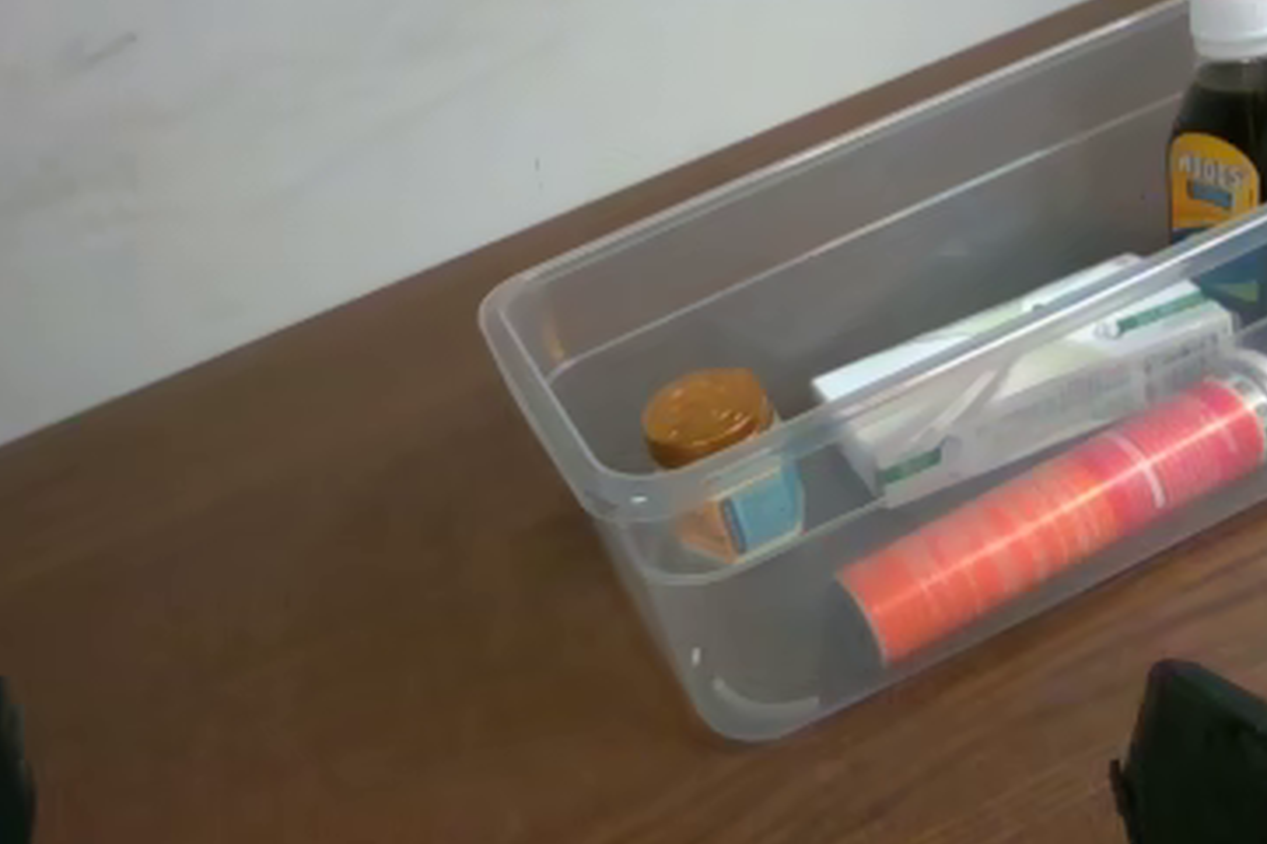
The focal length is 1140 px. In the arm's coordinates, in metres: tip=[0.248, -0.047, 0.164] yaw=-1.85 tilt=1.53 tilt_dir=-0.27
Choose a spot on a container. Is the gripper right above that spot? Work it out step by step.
Container: at (939, 215)
Spot straight below the gripper: below the image
Error right in the image ≈ 0.095 m
Error up in the image ≈ 0.295 m
Image right, in the arm's axes = (cos(yaw), sin(yaw)) = (cos(-1.85), sin(-1.85)) = (-0.276, -0.961)
Image up, in the arm's axes = (-sin(yaw), cos(yaw)) = (0.961, -0.276)
Move = error right · image right + error up · image up = 0.095 · (-0.276, -0.961) + 0.295 · (0.961, -0.276) = (0.257, -0.173) m
New position = tip + move = (0.248, -0.047) + (0.257, -0.173) = (0.505, -0.220) m
Length of the move = √(0.257² + (-0.173)²) = 0.310 m
Lined up (within 0.02 m)? 0.310 ≥ 0.02, so no
